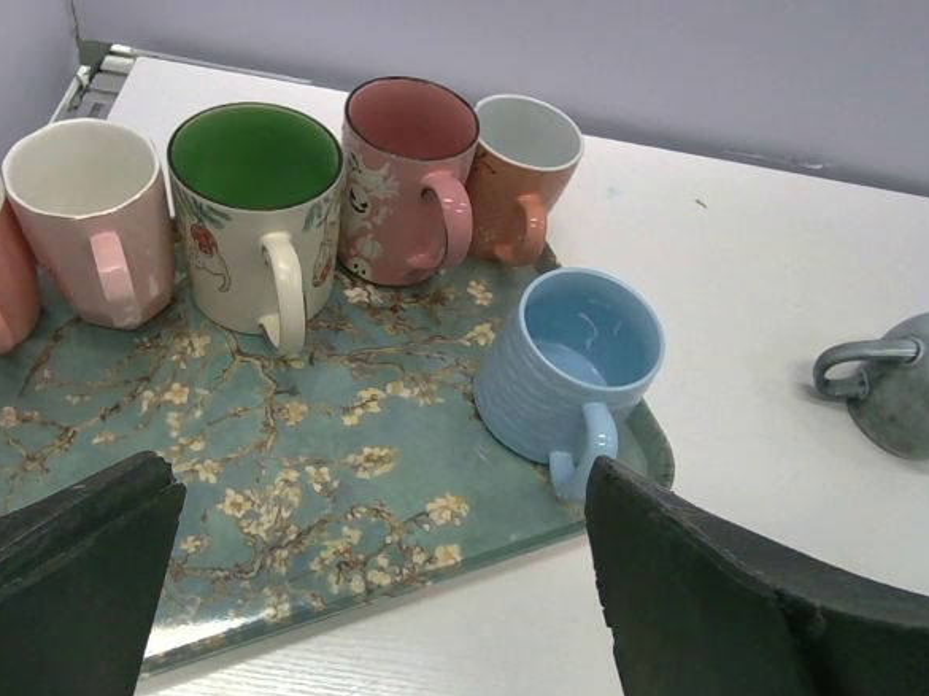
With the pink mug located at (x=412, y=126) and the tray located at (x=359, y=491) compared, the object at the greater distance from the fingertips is the pink mug.
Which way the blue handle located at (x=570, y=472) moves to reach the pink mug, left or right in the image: left.
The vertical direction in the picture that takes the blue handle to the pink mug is up.
